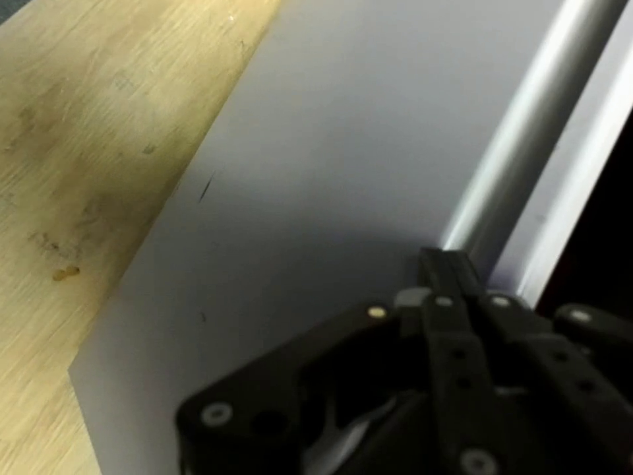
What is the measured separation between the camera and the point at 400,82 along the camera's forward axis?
224mm

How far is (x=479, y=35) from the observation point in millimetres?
198

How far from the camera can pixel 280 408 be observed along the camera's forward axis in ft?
0.305

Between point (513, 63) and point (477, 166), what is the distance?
4.3 cm

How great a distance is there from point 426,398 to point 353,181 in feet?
0.464

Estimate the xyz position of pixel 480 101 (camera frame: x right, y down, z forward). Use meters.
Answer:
(0.064, -0.053, 0.184)

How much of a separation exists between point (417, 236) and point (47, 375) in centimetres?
30.3

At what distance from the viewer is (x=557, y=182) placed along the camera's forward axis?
0.160 metres

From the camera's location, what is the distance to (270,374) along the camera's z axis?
10.1 cm

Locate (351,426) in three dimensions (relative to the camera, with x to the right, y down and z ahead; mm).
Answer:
(9, 47, 119)

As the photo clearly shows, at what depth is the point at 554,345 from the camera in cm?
10.3

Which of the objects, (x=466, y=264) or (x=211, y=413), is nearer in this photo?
(x=211, y=413)

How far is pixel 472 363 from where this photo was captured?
97 millimetres

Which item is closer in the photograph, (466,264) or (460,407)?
(460,407)

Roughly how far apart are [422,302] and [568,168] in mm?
77

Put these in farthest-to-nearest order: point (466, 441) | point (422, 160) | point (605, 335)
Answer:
point (422, 160) → point (605, 335) → point (466, 441)

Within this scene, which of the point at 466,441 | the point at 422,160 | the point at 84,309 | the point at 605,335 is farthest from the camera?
the point at 84,309

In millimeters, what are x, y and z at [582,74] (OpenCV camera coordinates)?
(101, -62, 178)

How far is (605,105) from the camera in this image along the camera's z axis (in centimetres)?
16.1

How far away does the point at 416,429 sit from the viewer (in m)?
0.086

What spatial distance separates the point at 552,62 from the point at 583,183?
48mm

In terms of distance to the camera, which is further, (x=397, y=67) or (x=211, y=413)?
(x=397, y=67)

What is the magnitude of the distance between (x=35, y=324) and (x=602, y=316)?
351 mm
